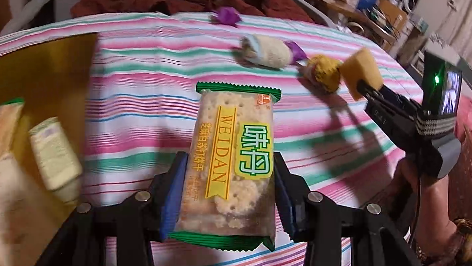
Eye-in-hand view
<question>Quick check: width of the cracker packet @ (228, 202)? Use cm.</question>
<answer>4.5</answer>
